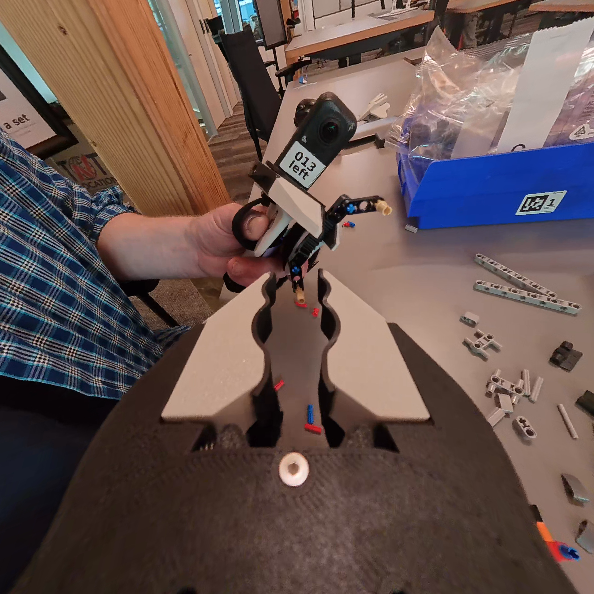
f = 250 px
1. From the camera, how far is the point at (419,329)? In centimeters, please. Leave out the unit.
26.8
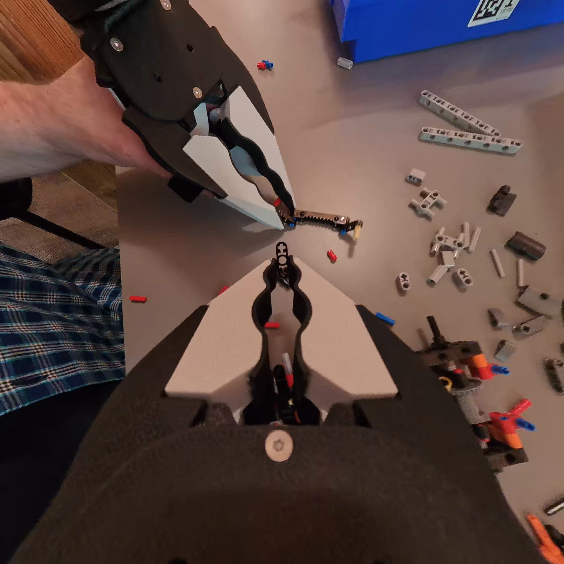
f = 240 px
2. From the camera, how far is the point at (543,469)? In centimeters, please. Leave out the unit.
16.1
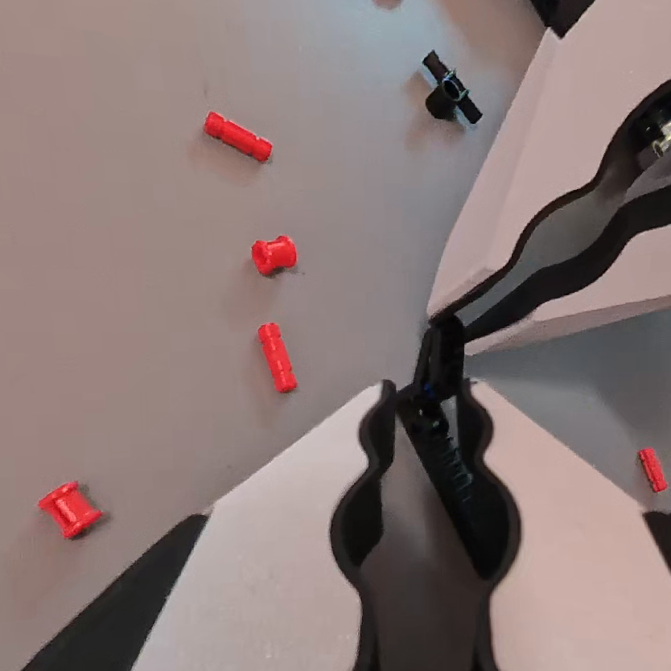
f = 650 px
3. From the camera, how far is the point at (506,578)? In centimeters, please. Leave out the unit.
7.7
